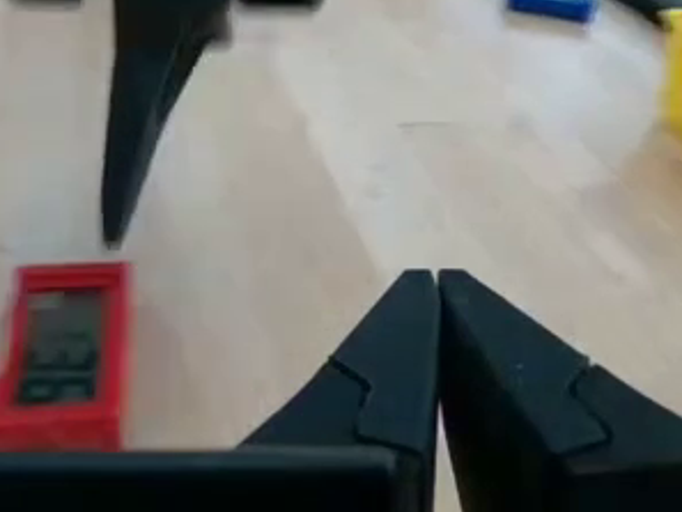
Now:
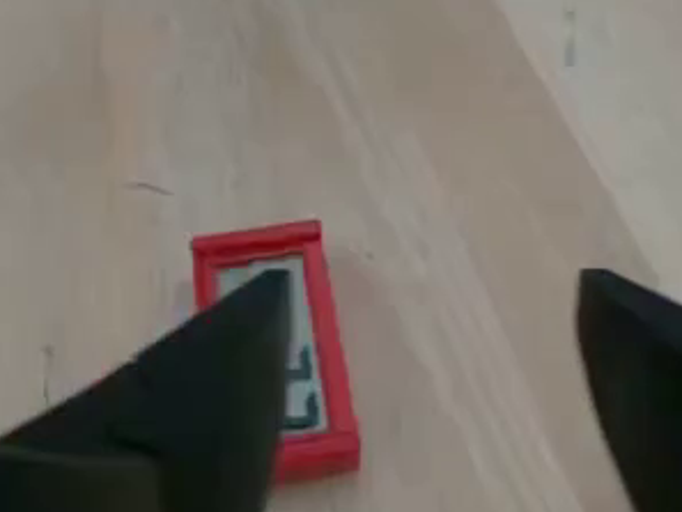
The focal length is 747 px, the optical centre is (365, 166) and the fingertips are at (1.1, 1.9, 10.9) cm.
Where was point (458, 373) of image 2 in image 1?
[224, 381]
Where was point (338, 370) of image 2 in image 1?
[116, 365]
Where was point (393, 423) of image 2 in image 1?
[162, 412]
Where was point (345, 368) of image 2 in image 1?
[122, 365]
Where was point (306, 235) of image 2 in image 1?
[112, 267]
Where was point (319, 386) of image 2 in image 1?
[97, 375]
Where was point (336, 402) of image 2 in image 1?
[108, 387]
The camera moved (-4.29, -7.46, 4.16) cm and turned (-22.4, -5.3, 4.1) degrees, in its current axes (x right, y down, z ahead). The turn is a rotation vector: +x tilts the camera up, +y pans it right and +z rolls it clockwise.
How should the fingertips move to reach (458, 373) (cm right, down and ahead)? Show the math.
Match in image 1: (224, 381)
Lens distortion: small
Corrected for the turn = (224, 381) rotated by (22.4, 5.3, -4.1) degrees = (304, 89)
Shift in y = 89 - 373 = -284 px
Pixels from centre = 89 - 166 = -77 px
Depth = (focal length × move down - pixels from centre × move ahead) / shift = (747 × (-7.46) - (-77) × 4.16) / (-284) = (-5572.62 - (-320.32)) / (-284) = -5252.3 / (-284) = 18.5 cm
Right of the camera = (x - centre x) × depth / focal length = (458 - 365) × 18.5 / 747 = 2.3 cm
Down from the camera = (y - centre y) × depth / focal length = (373 - 166) × 18.5 / 747 = 5.1 cm
Offset = (right, down, depth) - fingertips = (2.3, 5.1, 18.5) - (1.1, 1.9, 10.9) = (1.2, 3.2, 7.6) cm
Is that point where the fingertips would close? no
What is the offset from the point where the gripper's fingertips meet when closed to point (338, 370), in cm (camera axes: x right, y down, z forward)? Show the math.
Match in image 1: (116, 365)
Lens distortion: small
Corrected for the turn = (116, 365) rotated by (22.4, 5.3, -4.1) degrees = (201, 81)
Shift in y = 81 - 370 = -289 px
Pixels from centre = 81 - 166 = -85 px
Depth = (focal length × move down - pixels from centre × move ahead) / shift = (747 × (-7.46) - (-85) × 4.16) / (-289) = (-5572.62 - (-353.6)) / (-289) = -5219.02 / (-289) = 18.1 cm
Right of the camera = (x - centre x) × depth / focal length = (338 - 365) × 18.1 / 747 = -0.7 cm
Down from the camera = (y - centre y) × depth / focal length = (370 - 166) × 18.1 / 747 = 4.9 cm
Offset = (right, down, depth) - fingertips = (-0.7, 4.9, 18.1) - (1.1, 1.9, 10.9) = (-1.8, 3.0, 7.2) cm
Is that point where the fingertips would close? no
